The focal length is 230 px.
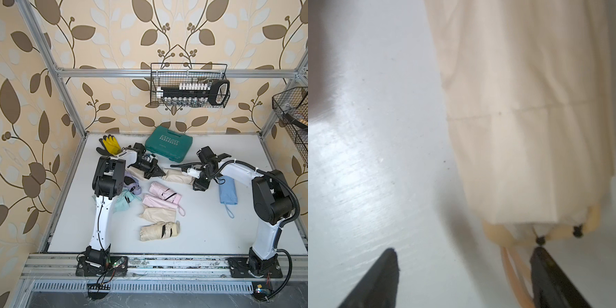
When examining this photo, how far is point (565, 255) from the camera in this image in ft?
0.453

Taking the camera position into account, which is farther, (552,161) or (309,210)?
(309,210)

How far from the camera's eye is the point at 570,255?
0.138 m

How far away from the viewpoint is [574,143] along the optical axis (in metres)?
0.078

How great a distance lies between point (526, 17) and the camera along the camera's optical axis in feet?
0.240

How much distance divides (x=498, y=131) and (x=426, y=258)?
0.091 m

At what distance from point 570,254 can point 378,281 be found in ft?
0.352

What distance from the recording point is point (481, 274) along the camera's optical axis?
140 millimetres

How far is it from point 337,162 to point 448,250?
0.245ft

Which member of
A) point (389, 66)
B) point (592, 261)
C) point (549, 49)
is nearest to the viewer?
point (549, 49)

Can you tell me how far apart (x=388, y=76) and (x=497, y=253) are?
107mm

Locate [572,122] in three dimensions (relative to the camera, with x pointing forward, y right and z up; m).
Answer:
(0.077, 0.037, 0.010)

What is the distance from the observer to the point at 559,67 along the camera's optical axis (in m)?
0.076

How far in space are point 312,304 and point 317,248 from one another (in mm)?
34

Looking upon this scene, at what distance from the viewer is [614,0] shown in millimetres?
104

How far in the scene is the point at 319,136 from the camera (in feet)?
0.383

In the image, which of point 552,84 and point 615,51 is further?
point 615,51

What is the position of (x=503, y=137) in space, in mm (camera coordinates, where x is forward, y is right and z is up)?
(78, 14, 5)

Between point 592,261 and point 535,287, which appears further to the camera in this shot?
point 592,261

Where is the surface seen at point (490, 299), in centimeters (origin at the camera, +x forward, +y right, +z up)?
(14.5, 1.7, -7.9)

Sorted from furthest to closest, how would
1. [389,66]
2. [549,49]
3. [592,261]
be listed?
[592,261] > [389,66] > [549,49]

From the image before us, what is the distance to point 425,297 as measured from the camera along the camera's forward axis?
14.3 cm
